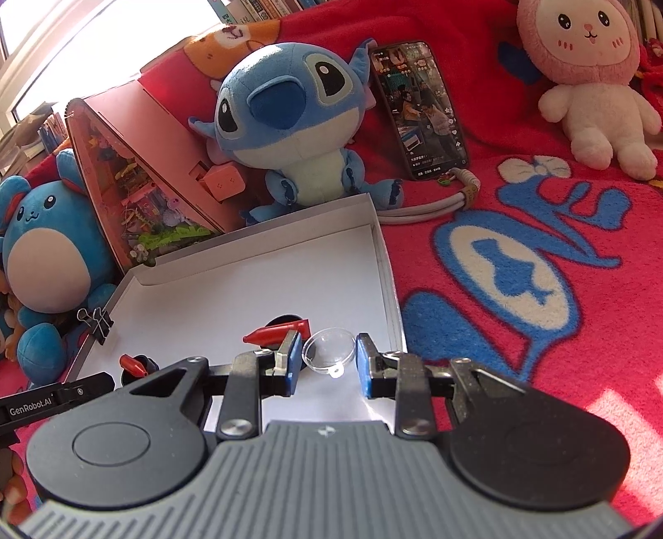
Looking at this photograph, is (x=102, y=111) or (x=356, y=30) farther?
(x=356, y=30)

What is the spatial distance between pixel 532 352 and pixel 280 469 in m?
0.162

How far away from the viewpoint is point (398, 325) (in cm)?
16.2

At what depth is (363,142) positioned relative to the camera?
0.334m

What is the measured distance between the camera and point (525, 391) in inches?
2.48

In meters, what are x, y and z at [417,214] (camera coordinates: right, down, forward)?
(0.080, -0.044, 0.266)

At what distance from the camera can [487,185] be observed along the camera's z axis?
0.276 m

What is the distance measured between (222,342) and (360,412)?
127 millimetres

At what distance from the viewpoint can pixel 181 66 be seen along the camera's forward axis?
0.296m

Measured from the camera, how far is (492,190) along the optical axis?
26.7 centimetres

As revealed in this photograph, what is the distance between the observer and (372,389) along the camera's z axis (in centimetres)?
9.0

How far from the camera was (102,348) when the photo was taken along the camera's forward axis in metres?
0.256

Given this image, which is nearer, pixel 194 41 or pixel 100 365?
pixel 100 365

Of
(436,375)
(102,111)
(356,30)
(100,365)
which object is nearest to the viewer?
(436,375)

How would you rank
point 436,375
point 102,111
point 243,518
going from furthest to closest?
point 102,111 → point 436,375 → point 243,518

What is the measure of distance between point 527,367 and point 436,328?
0.211 ft

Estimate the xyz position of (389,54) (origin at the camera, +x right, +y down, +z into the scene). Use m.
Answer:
(0.069, -0.238, 0.286)

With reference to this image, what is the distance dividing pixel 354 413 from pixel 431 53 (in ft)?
1.195

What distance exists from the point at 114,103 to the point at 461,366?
35.9cm

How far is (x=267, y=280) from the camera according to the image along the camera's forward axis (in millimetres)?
271

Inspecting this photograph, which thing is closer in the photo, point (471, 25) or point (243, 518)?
point (243, 518)

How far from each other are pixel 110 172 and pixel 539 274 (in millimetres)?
414

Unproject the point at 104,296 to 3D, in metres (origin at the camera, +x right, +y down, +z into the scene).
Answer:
(-0.294, 0.043, 0.327)
